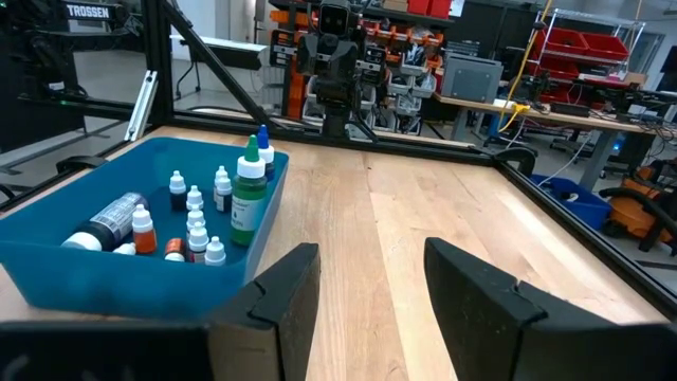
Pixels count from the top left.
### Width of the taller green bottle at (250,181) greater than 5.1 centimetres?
No.

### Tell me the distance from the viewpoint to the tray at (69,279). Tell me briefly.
23.2 centimetres, roughly.

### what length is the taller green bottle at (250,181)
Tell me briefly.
Estimated 11.7 centimetres.

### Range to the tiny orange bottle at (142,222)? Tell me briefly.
Roughly 31.2 centimetres.

